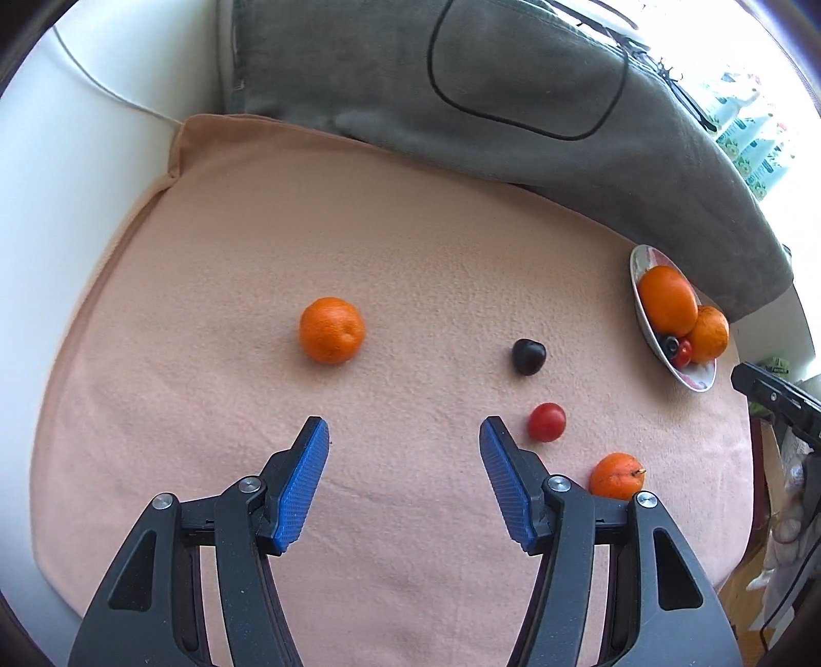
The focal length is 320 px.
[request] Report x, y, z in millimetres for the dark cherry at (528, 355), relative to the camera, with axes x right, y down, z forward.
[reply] (80, 9, 194)
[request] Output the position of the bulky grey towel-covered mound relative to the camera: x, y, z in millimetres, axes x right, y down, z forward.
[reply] (-84, -237, 205)
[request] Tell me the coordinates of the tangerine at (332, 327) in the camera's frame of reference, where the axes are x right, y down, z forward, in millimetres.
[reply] (-37, -7, 160)
